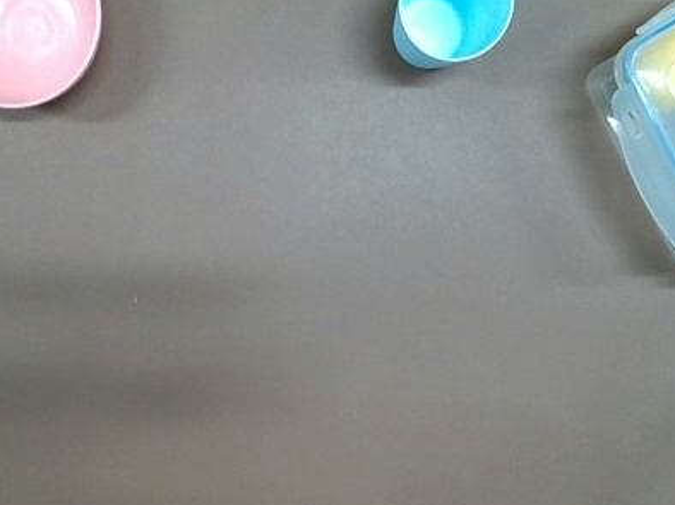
Input: Looking at this photo, what's the depth of the pink bowl located at (7, 9)?
Output: 495mm
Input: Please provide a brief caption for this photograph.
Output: Containers along a grey surface's edge
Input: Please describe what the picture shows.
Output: A mostly empty grey surface is seen from above, with a pink bowl at the top left, a blue cup at the top, and part of a clear container with blue edging at the right.
Input: If I'm looking through this camera, how far away is point (254, 445)?
Output: 557mm
Input: From the camera, how far is point (345, 346)?
Output: 557mm
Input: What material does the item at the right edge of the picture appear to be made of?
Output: Clear plastic
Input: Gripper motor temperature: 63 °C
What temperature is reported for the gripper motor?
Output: 63 °C
Input: At what distance from the camera does point (588, 305) appear?
Output: 574mm
